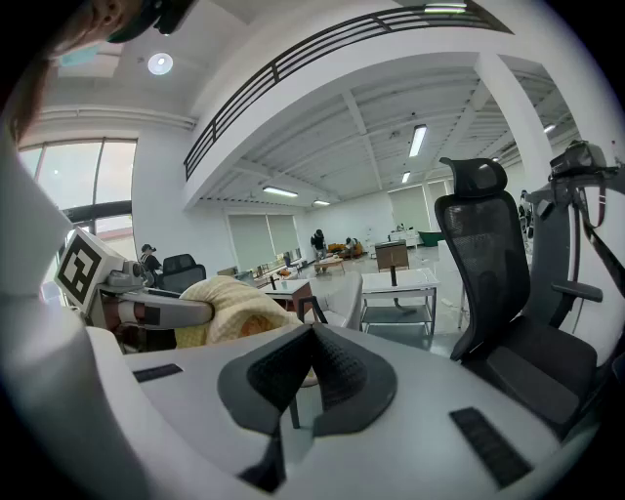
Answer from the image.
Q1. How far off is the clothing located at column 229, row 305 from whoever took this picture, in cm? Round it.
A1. The camera is 15 cm from the clothing located at column 229, row 305.

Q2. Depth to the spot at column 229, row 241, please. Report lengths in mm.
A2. Close to 3817 mm.

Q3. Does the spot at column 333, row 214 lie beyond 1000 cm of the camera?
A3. no

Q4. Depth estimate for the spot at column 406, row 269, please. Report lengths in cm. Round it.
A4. The camera is 327 cm from the spot at column 406, row 269.

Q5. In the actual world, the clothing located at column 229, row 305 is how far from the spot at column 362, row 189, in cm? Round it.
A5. Estimated: 586 cm.

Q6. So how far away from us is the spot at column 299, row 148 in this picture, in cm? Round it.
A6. Maybe 234 cm.

